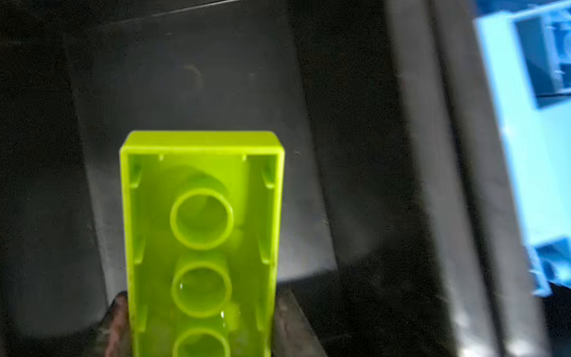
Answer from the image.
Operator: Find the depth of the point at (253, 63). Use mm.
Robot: 158 mm
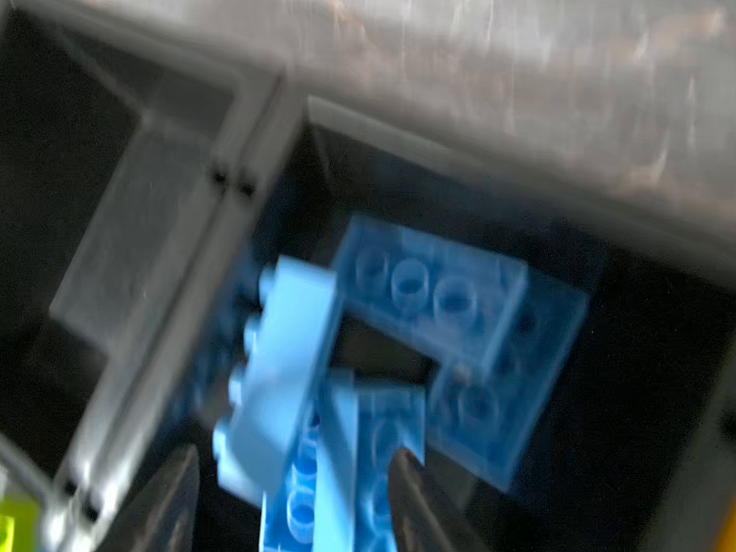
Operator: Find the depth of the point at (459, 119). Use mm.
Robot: 173 mm
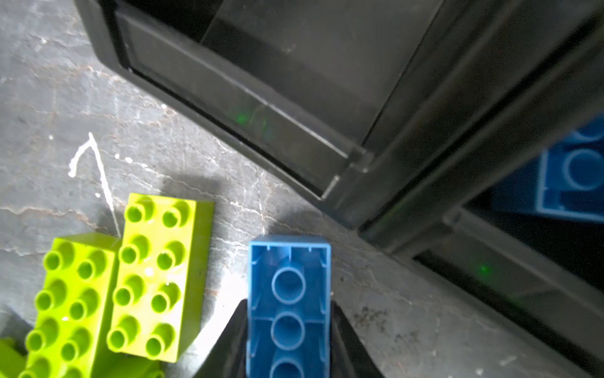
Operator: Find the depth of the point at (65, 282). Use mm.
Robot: 95 mm
